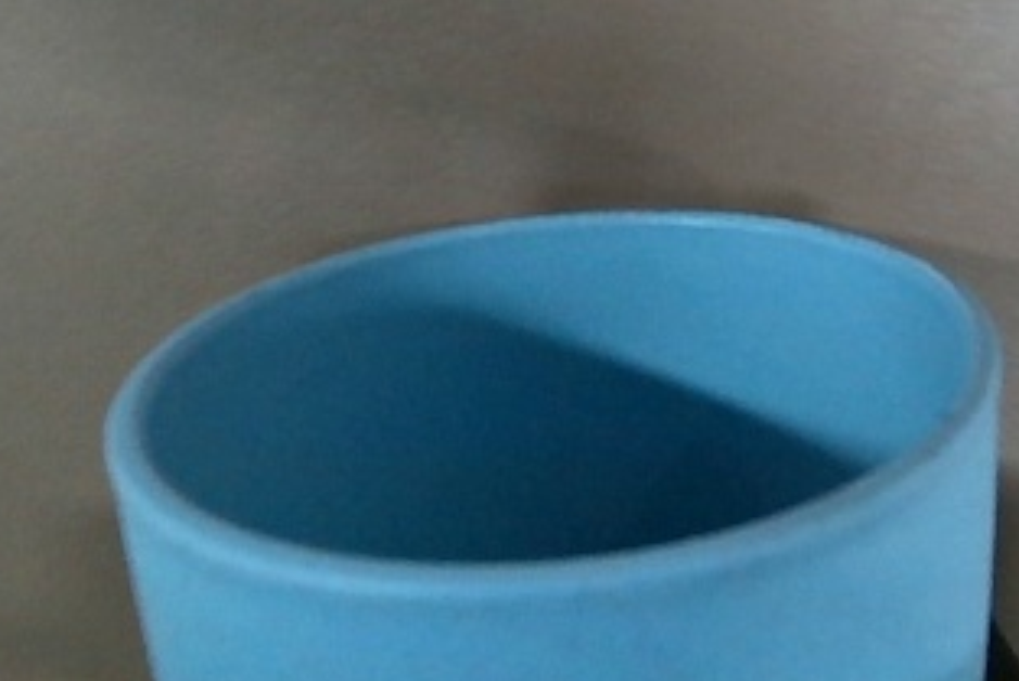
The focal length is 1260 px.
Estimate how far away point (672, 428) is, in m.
0.14
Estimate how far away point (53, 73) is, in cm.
15.3
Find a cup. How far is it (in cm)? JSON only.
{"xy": [564, 659], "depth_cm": 8.2}
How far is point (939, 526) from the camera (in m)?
0.09
